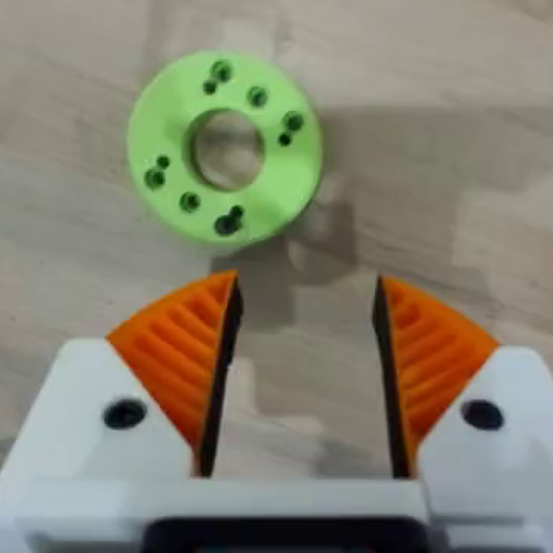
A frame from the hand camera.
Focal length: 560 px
- Compute the depth of the green disc near 215,82 in camera coordinates.
- 9.9 inches
- Let's figure out how wide the green disc near 215,82 is.
- 3.4 inches
